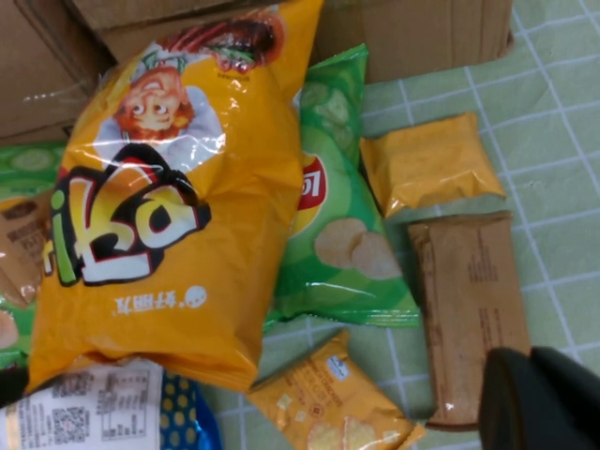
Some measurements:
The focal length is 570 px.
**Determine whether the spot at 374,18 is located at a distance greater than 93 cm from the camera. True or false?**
false

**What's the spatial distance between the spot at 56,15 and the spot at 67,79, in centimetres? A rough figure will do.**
4 cm

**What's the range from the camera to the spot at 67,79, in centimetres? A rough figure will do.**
40 cm

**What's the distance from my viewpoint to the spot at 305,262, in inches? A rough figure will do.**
13 in

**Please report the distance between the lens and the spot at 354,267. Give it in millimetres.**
322 mm

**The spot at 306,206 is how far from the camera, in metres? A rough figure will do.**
0.34 m

